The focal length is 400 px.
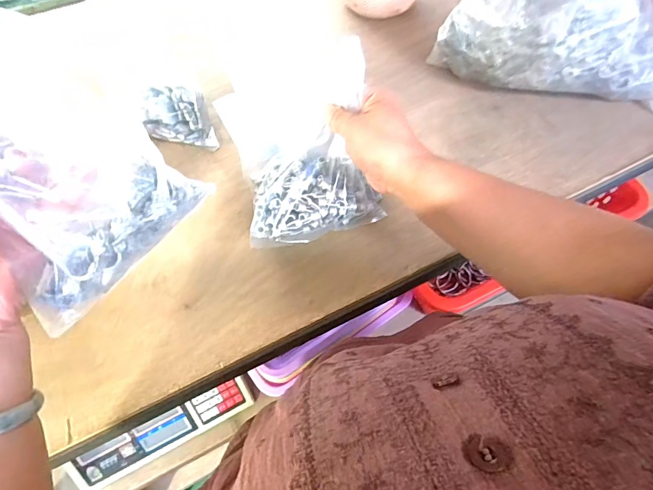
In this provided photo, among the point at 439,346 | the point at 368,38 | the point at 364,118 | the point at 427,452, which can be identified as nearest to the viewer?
the point at 427,452

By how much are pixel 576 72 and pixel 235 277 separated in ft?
1.378

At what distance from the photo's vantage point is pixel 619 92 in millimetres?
449

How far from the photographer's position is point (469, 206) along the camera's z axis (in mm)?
306

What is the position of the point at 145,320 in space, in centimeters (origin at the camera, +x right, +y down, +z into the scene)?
(-16.1, 6.7, 35.9)

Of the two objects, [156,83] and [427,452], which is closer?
[427,452]

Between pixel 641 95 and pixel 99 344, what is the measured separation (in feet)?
2.012

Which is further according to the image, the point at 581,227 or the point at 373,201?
the point at 373,201

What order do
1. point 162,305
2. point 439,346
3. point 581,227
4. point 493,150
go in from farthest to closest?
point 493,150 → point 162,305 → point 581,227 → point 439,346

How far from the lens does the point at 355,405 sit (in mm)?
176

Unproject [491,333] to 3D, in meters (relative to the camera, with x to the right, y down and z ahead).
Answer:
(0.081, 0.044, 0.199)

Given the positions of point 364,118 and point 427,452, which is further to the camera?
point 364,118

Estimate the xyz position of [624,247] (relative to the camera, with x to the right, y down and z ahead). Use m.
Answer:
(0.199, 0.002, 0.270)

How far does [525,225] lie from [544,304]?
0.096 metres

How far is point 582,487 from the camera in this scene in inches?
5.21

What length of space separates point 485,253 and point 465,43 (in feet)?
0.925

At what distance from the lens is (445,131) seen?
468 mm

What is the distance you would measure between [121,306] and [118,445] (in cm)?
36.9

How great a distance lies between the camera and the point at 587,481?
0.133 meters

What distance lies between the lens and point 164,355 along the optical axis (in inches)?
13.57

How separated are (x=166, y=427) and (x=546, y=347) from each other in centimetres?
61.2

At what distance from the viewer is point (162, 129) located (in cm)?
44.7

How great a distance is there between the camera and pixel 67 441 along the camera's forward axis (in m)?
0.314
